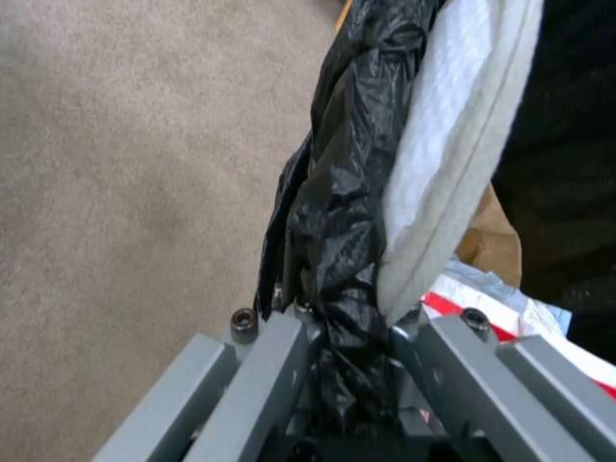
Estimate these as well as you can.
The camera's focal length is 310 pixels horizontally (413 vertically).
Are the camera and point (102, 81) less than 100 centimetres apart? yes
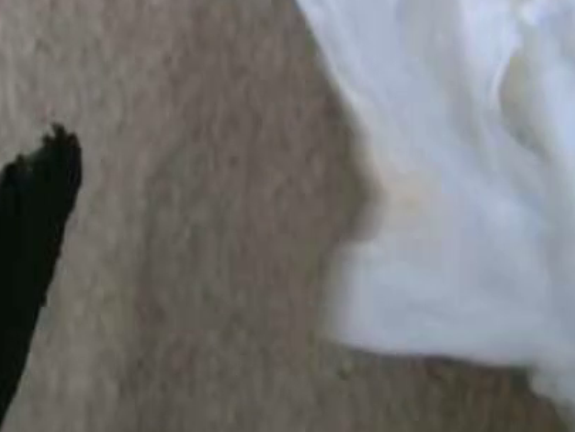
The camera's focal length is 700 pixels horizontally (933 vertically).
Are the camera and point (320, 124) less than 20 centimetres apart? yes
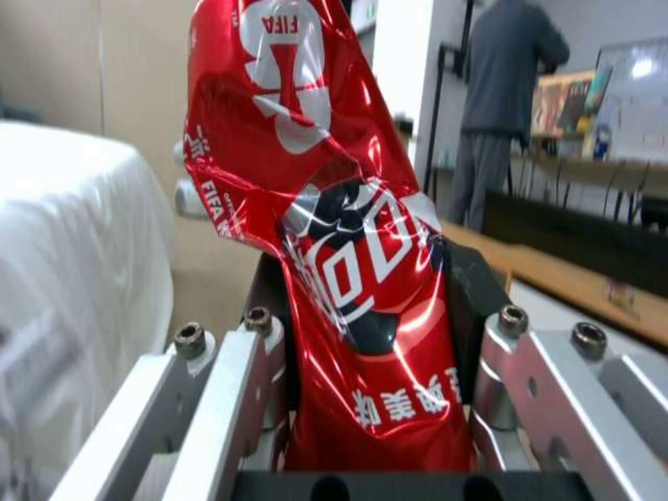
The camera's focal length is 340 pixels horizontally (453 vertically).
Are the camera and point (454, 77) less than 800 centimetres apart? yes
